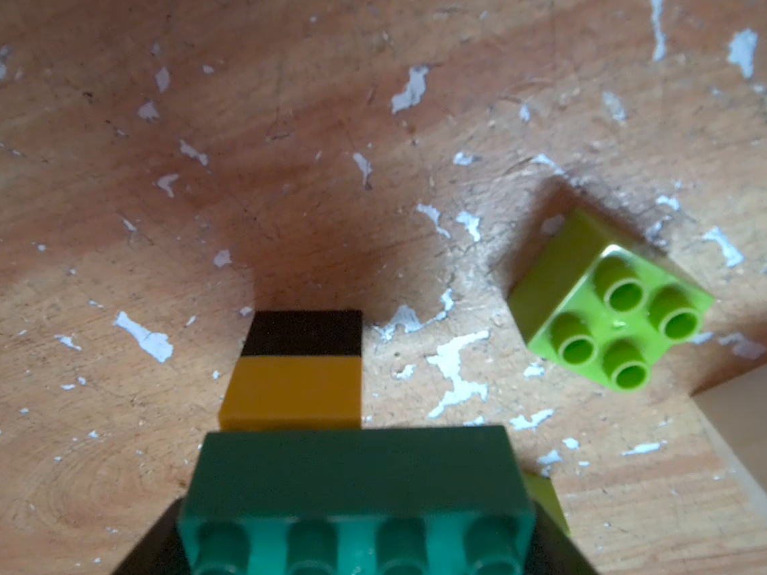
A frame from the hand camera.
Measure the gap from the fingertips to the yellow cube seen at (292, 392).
Roughly 2.8 cm
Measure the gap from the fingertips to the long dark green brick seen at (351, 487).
Roughly 1.5 cm
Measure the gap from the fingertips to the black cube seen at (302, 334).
Roughly 4.5 cm
